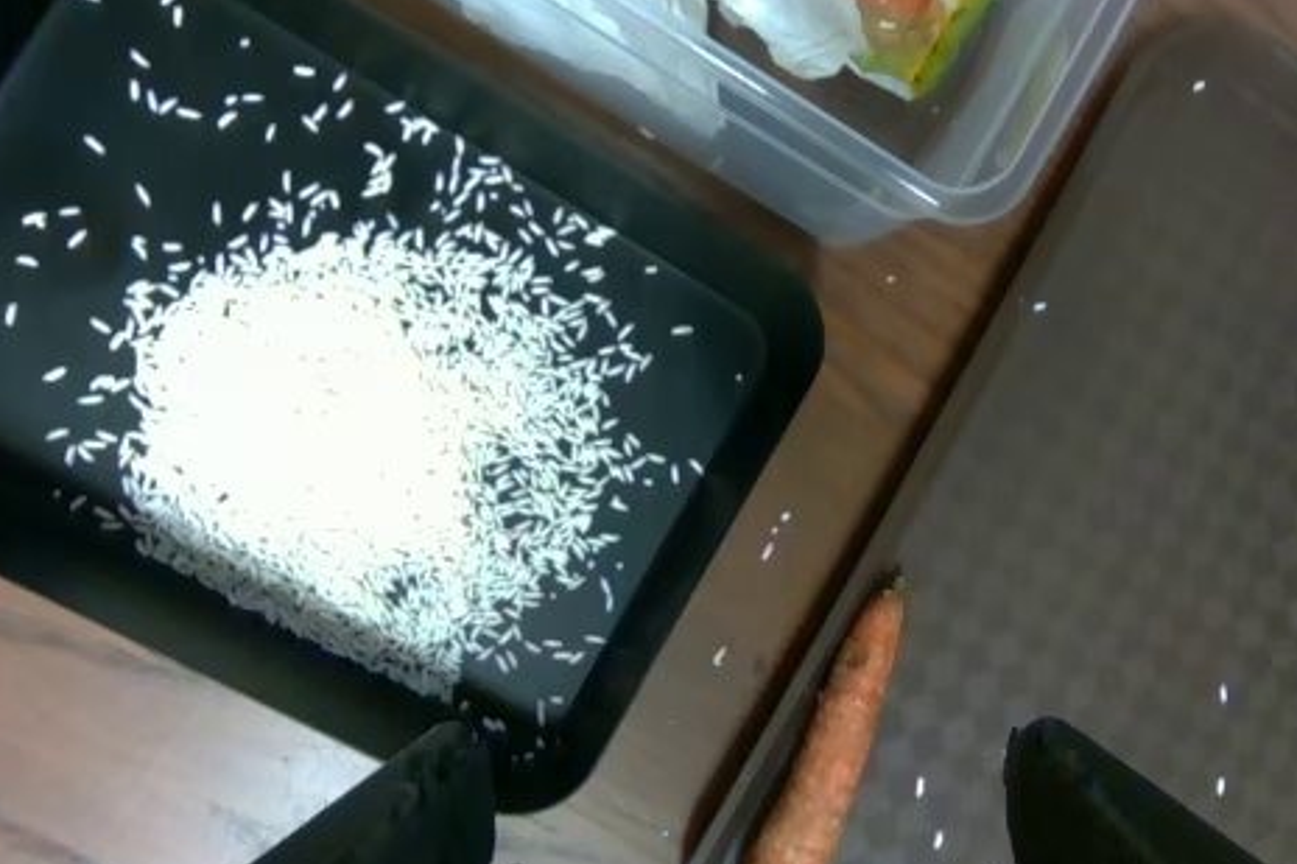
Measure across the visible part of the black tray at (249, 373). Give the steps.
True size ≈ 19.7 cm
Endpoints: (125, 632), (409, 42)
Size in the image = sqrt((409 - 125)^2 + (632 - 42)^2) = 655 px
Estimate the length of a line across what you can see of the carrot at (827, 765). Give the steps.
True size ≈ 2.2 cm
Endpoints: (796, 752), (858, 778)
Size in the image = sqrt((858 - 796)^2 + (778 - 752)^2) = 67 px
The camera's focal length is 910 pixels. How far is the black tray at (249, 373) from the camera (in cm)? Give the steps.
Distance = focal length * true size / size in the image = 910 * 19.7 / 655 = 27.4 cm
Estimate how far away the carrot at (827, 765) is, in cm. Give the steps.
Distance = focal length * true size / size in the image = 910 * 2.2 / 67 = 29.9 cm
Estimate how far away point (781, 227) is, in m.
0.321
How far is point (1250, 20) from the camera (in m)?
0.356
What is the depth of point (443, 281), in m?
0.299
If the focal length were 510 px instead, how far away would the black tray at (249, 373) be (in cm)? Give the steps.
Distance = focal length * true size / size in the image = 510 * 19.7 / 655 = 15.3 cm
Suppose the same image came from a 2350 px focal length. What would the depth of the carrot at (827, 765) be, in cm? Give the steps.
Distance = focal length * true size / size in the image = 2350 * 2.2 / 67 = 77.2 cm
